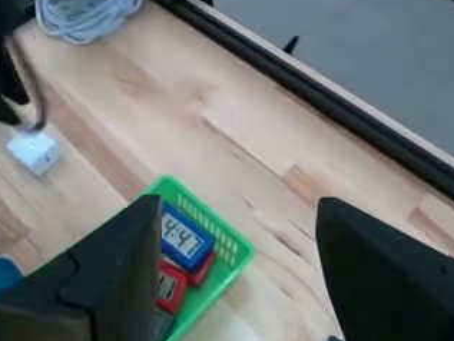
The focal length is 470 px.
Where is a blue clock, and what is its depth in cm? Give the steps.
Position in the image: (188, 242)
Edge pixels: (166, 256), (192, 221)
Size in pixels = sqrt((192 - 166)**2 + (256 - 221)**2) = 44 px
Real size ~ 3.9 cm
Depth = focal length * real size / size in pixels = 470 * 3.9 / 44 = 41.7 cm
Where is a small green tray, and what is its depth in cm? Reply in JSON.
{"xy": [232, 247], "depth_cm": 40.7}
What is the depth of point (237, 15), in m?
1.98
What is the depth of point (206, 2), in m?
0.67
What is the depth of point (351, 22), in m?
1.90
